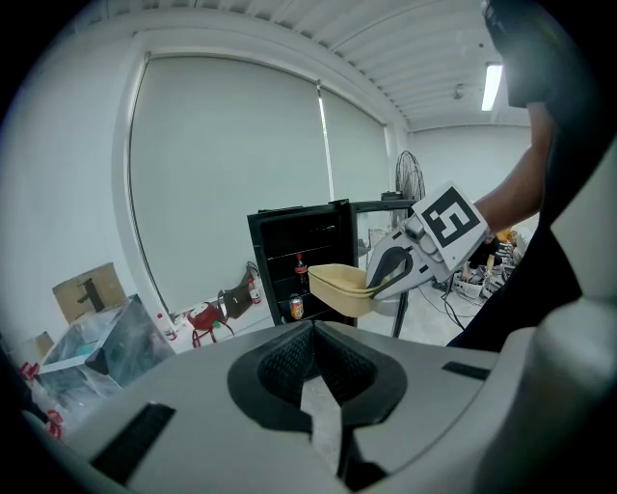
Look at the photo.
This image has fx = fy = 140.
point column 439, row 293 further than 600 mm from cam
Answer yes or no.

yes

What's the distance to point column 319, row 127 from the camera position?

About 1339 mm from the camera.

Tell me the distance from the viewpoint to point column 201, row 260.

Looks like 909 mm.

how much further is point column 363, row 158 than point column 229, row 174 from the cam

My estimate is 923 mm.

